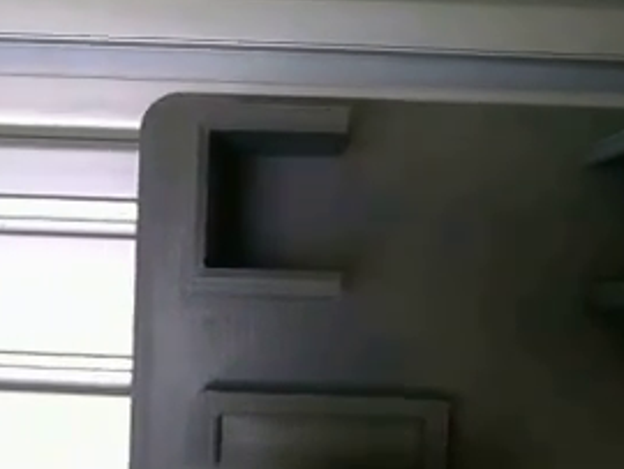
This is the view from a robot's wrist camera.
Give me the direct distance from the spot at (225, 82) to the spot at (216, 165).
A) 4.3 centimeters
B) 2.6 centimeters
A) 4.3 centimeters

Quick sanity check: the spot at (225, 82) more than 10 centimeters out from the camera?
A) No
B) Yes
B) Yes

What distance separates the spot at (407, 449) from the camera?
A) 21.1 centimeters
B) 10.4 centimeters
A) 21.1 centimeters

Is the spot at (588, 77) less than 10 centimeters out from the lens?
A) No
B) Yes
A) No

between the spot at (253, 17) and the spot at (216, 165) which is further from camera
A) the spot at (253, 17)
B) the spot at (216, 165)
A) the spot at (253, 17)

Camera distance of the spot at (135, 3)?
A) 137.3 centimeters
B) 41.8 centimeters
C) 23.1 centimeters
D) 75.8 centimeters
C) 23.1 centimeters

